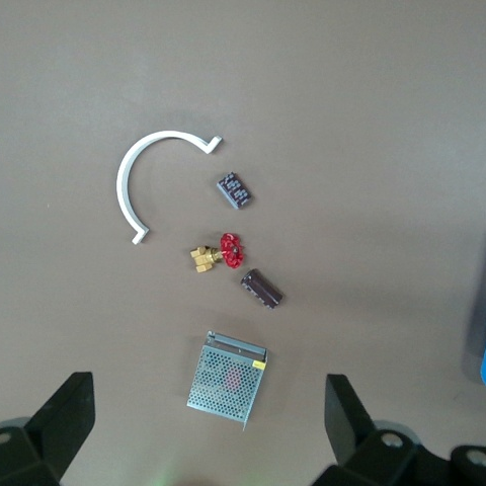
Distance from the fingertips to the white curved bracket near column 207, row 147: 43.4 cm.
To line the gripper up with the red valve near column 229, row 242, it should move 0.3 cm right and 3.4 cm up.
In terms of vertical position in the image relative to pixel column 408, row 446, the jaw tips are further up.
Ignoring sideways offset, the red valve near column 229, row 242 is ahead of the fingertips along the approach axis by 39.7 cm.
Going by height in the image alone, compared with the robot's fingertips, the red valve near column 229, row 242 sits higher.
